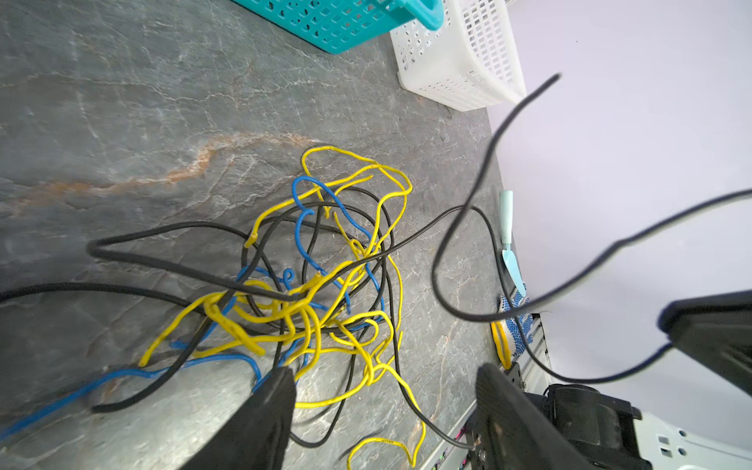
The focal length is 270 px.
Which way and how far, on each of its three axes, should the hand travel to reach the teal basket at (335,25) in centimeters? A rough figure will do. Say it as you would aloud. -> left by three centimetres, up by thirteen centimetres, forward by twenty-one centimetres
